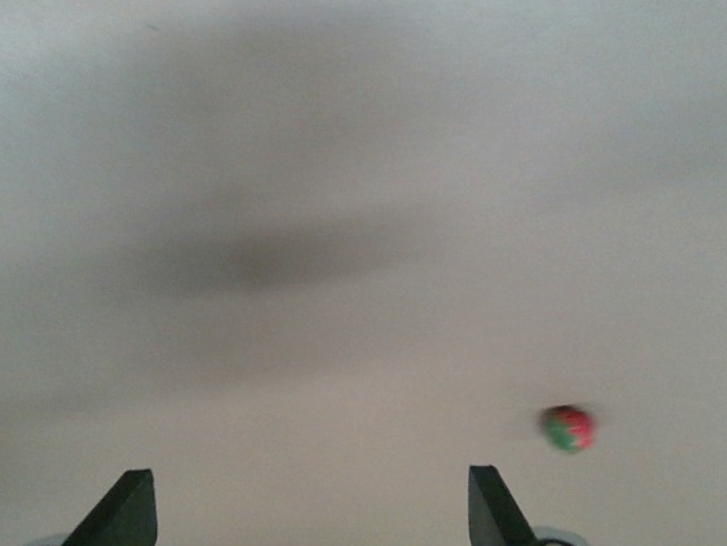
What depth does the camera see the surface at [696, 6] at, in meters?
about 0.28 meters
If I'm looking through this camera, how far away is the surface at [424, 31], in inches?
about 11 inches
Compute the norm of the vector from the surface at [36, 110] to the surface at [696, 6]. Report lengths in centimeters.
about 37 centimeters
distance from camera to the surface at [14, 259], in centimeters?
about 36 centimeters
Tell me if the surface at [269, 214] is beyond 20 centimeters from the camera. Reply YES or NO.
YES
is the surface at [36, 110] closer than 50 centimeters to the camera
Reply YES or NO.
YES
